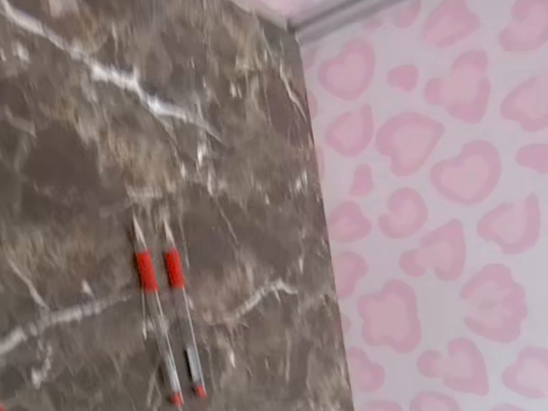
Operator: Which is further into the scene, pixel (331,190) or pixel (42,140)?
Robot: pixel (331,190)
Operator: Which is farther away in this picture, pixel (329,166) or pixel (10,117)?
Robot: pixel (329,166)
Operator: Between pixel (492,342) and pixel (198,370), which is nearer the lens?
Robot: pixel (198,370)
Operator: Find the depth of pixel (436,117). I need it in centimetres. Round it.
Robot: 82 centimeters
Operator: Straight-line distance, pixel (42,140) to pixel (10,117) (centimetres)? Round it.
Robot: 3 centimeters
